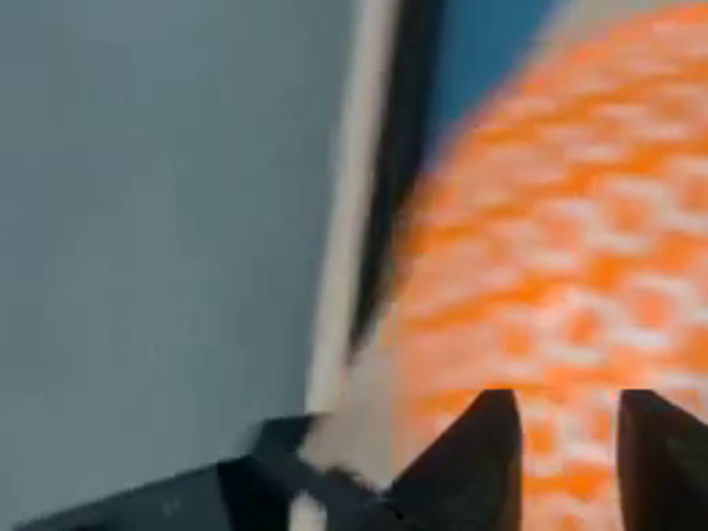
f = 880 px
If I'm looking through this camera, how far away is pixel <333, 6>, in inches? 53.6 in.
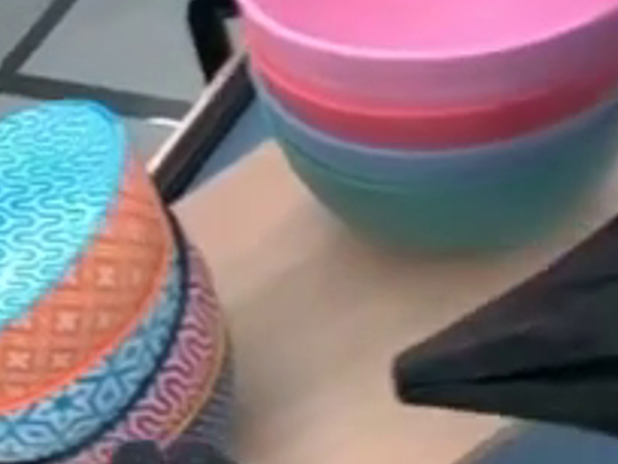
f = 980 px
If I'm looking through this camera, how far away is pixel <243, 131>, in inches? 31.0 in.
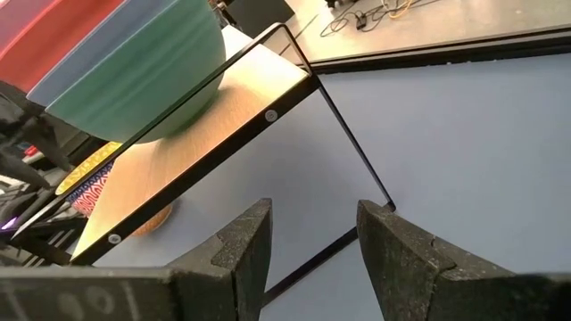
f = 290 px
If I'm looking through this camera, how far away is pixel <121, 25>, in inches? 6.8 in.
